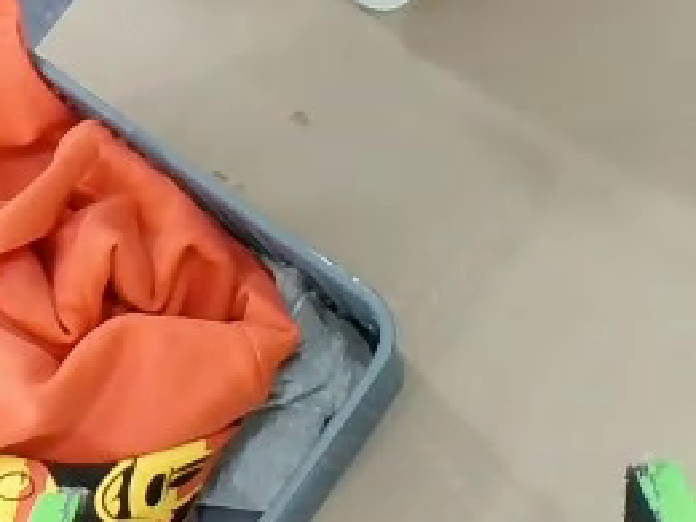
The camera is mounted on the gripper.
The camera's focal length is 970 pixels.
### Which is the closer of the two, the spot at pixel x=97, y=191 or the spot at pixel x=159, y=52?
That would be the spot at pixel x=97, y=191.

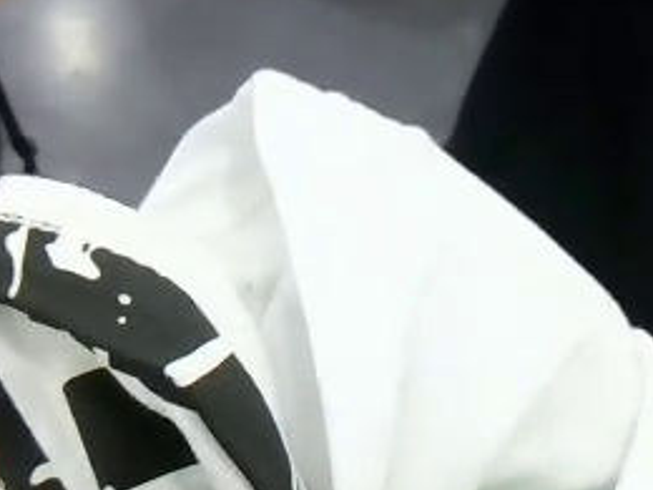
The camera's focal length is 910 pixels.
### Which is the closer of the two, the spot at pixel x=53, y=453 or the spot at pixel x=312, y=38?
That would be the spot at pixel x=53, y=453.

